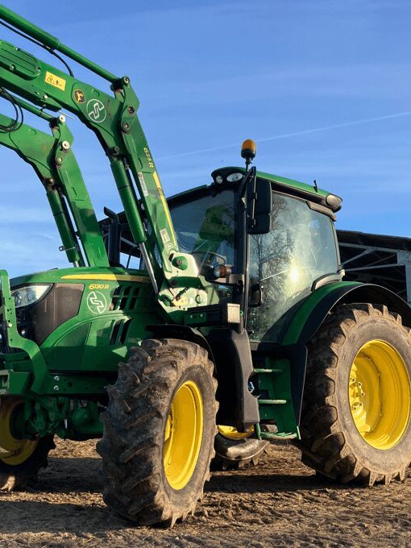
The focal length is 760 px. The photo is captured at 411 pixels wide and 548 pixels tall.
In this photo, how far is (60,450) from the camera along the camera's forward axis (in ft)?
34.3

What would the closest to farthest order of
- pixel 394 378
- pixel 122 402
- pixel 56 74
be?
1. pixel 122 402
2. pixel 56 74
3. pixel 394 378

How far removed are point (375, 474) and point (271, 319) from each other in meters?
1.64

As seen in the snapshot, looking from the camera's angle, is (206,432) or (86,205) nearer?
(206,432)

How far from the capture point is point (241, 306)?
6.33m

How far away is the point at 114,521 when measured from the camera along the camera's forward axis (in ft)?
17.6

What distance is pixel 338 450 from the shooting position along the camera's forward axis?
250 inches

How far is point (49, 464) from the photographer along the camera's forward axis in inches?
345

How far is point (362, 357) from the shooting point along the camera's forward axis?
292 inches

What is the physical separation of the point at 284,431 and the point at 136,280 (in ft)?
5.81

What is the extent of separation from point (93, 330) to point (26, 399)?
0.84 m

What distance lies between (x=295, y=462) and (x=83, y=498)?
3.36m

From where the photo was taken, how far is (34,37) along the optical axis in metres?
6.22

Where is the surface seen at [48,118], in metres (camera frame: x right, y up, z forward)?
(-1.40, 1.39, 6.73)

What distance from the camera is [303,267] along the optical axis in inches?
285

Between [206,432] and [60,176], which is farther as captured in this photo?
[60,176]

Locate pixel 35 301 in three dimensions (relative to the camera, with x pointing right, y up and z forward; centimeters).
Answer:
(-137, -22, 606)

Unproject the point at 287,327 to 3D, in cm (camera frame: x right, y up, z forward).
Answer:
(74, -48, 681)

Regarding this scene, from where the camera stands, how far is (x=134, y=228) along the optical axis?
6.28 meters

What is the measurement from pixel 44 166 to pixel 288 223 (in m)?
2.34

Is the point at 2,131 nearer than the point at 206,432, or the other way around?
the point at 206,432

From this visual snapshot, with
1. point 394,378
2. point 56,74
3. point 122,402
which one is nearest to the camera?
point 122,402

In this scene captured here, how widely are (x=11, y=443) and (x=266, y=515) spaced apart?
2.44 meters
